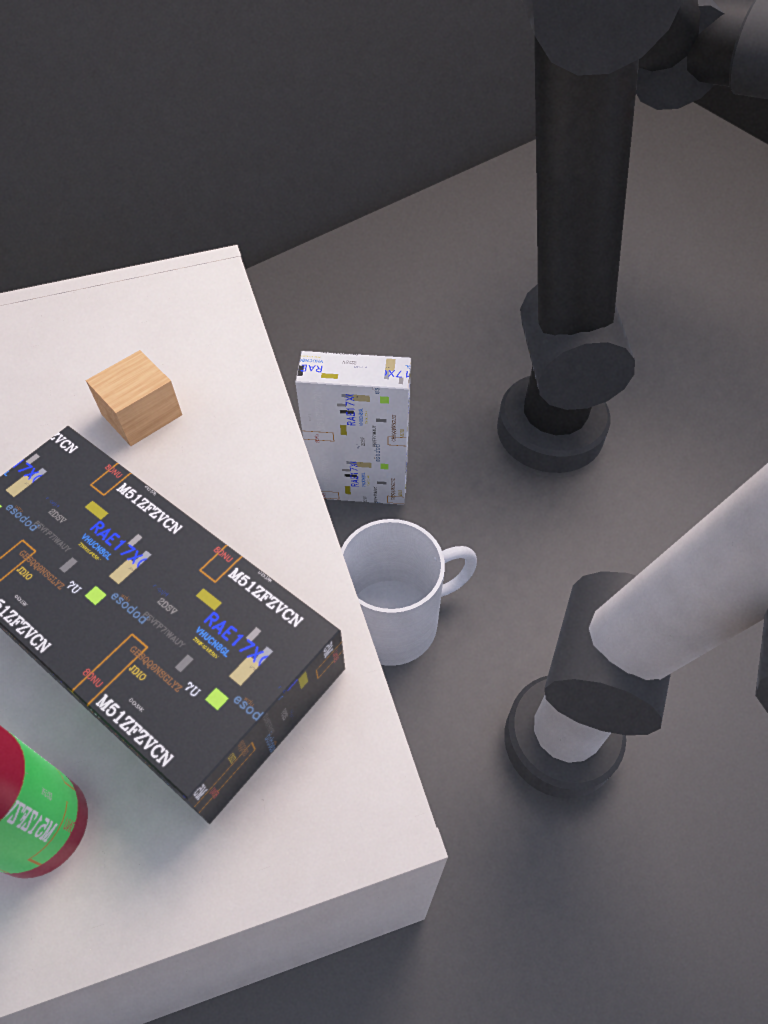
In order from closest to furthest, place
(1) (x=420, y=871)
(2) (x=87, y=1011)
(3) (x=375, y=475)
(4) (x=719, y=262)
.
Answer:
1. (1) (x=420, y=871)
2. (2) (x=87, y=1011)
3. (3) (x=375, y=475)
4. (4) (x=719, y=262)

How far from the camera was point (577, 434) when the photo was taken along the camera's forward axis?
76.5 cm

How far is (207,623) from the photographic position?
0.361 meters

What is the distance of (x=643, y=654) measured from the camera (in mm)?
417

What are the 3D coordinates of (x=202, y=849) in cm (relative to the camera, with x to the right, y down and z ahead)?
(-8.3, 15.4, 35.2)

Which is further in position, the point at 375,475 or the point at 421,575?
the point at 375,475

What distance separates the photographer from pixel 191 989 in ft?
1.485

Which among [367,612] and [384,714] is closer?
[384,714]

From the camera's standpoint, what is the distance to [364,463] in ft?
2.328

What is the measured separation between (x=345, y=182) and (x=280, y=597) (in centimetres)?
76.8

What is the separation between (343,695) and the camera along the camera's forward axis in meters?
0.393

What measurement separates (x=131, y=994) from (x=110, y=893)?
8.6 cm

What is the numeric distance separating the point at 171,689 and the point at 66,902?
4.09 inches

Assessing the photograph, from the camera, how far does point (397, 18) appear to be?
2.841 ft

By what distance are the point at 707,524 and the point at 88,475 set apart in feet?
1.020

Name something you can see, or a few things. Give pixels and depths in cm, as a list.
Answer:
- box (356, 424): 66.4 cm

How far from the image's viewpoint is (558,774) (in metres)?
0.583

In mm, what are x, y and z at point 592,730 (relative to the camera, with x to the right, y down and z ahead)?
(141, 148, 524)
